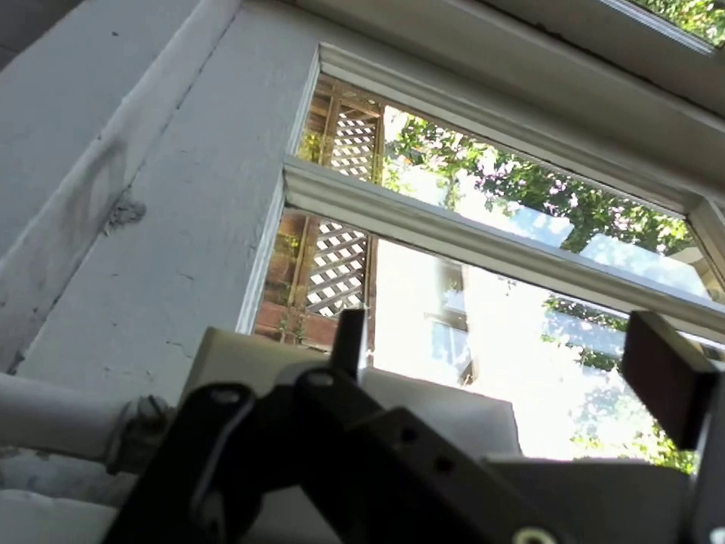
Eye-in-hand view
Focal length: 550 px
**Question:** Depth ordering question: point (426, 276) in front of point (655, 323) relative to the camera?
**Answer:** No.

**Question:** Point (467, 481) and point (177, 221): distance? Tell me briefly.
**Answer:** Best guess: 22.4 centimeters.

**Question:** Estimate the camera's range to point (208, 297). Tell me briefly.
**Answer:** 24.6 centimeters or so.

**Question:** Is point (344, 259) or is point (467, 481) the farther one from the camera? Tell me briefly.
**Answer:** My answer is point (344, 259).

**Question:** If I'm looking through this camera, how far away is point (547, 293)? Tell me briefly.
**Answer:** About 37.6 centimeters.

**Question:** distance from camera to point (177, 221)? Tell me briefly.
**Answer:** Point (177, 221) sits about 27.1 centimeters away.

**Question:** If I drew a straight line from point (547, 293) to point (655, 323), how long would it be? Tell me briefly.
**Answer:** It's about 23.7 centimeters.

